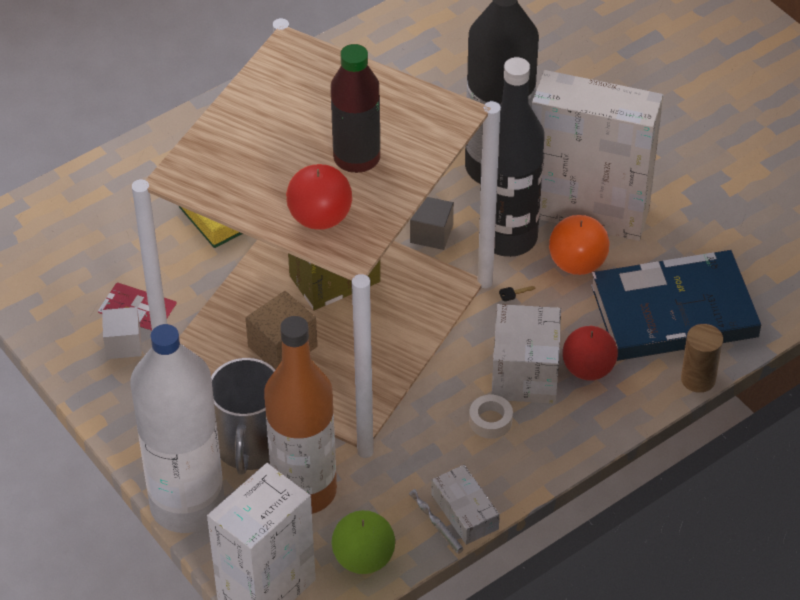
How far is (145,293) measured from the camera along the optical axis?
281.7 cm

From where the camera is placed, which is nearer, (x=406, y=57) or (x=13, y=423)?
(x=406, y=57)

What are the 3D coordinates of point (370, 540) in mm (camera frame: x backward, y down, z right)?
(-2504, 270, -33)

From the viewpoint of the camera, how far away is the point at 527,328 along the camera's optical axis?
2678 mm

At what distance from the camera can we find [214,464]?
8.282 ft

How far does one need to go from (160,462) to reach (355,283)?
30.3 centimetres

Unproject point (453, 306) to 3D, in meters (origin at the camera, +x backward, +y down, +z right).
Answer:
(-2.795, 0.008, 0.067)

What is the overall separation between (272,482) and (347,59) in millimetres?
465

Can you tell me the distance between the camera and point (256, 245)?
2.861 metres

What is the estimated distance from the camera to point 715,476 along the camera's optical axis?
204.3cm

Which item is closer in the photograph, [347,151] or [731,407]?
[347,151]

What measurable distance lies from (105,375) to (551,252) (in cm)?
57.8

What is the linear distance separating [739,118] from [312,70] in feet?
2.233

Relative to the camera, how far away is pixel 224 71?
428.2 cm

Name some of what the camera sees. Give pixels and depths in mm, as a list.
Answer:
- cylinder [701,358]: 2663 mm
- bottle [355,112]: 2447 mm

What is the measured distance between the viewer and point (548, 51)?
121.88 inches

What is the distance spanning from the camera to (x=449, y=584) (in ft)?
11.613

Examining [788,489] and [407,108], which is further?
[407,108]
